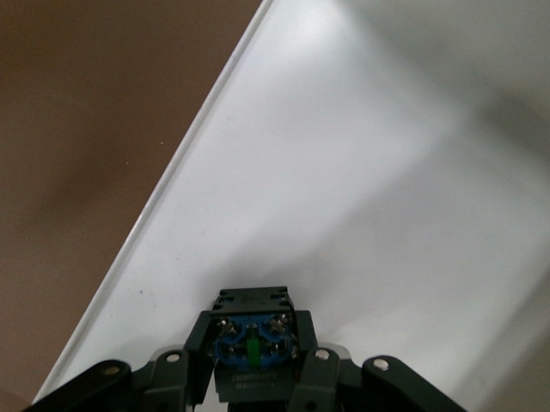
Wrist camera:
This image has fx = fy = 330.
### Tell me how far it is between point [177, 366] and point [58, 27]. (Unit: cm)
30.1

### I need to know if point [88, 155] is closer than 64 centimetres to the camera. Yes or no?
Yes.

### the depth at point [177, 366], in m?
0.111

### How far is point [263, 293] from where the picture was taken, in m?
0.158

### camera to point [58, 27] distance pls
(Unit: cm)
27.5

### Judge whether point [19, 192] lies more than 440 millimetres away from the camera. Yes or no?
No.

